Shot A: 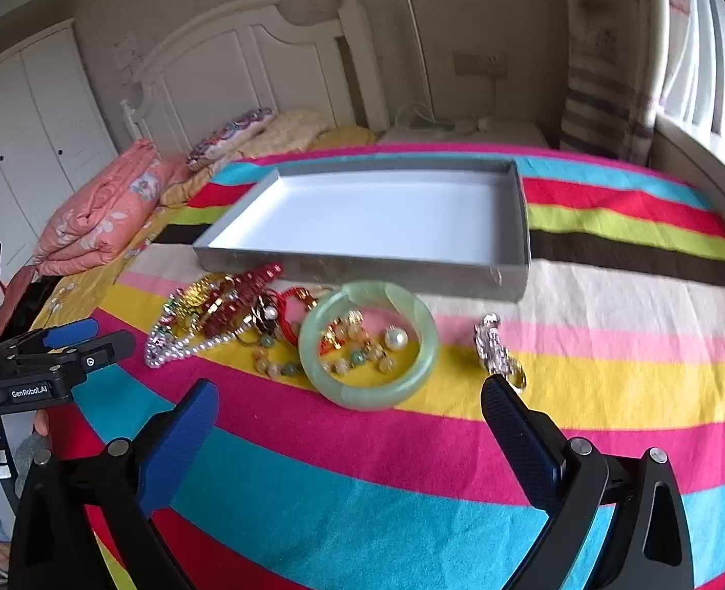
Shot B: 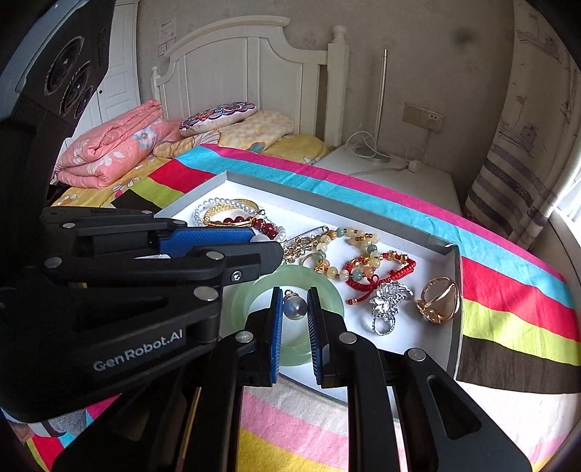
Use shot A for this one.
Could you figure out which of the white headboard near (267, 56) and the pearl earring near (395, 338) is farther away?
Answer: The white headboard.
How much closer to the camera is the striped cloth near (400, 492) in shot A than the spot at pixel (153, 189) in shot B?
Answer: 18.6 cm.
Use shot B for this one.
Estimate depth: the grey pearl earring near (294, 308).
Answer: 11.3 cm.
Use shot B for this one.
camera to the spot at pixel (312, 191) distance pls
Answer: 30.0 cm.
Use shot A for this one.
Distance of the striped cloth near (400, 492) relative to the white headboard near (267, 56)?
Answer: 133.7 cm.
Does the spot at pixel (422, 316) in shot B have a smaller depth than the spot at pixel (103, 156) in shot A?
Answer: Yes.
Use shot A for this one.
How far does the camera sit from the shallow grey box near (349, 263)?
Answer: 21.7 cm.
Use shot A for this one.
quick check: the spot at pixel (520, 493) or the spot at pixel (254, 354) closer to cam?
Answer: The spot at pixel (520, 493).
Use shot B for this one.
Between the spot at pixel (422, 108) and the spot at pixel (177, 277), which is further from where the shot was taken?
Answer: The spot at pixel (422, 108).
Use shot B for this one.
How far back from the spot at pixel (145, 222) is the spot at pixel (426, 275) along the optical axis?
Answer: 8.9 cm.
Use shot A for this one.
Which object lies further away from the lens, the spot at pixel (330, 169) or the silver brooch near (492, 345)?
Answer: The spot at pixel (330, 169).
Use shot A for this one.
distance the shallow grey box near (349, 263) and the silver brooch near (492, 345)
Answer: 10.9 cm.
